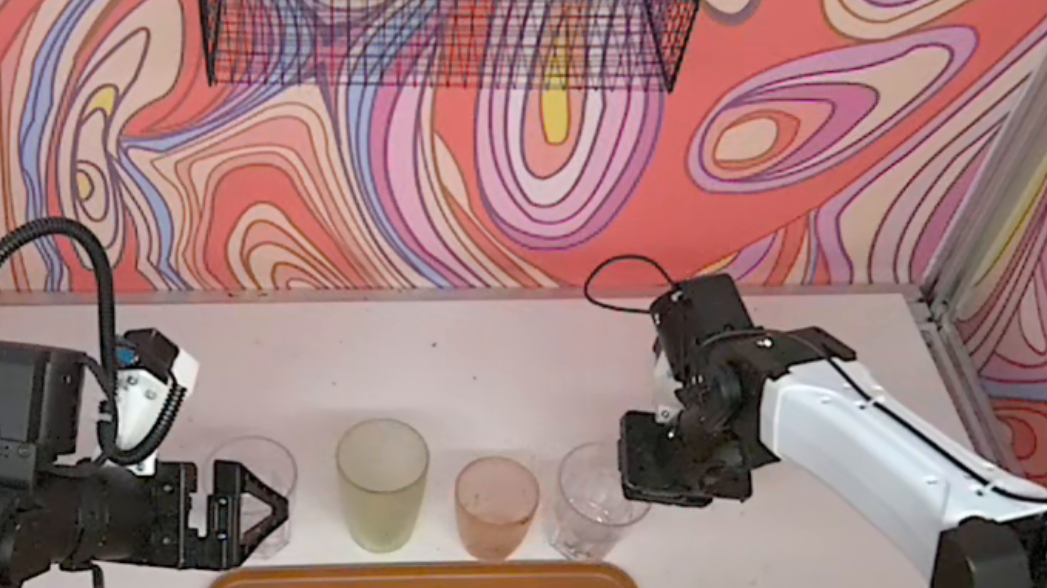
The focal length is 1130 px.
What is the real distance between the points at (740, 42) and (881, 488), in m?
0.566
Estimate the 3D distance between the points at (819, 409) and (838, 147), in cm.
57.8
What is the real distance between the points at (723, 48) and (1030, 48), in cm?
28.8
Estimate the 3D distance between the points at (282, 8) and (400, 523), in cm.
47.7
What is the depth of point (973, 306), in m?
1.236
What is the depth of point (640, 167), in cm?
115.4
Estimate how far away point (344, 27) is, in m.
1.029
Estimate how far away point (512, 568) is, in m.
1.004
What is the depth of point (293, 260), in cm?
124.1
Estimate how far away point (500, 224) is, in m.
1.213
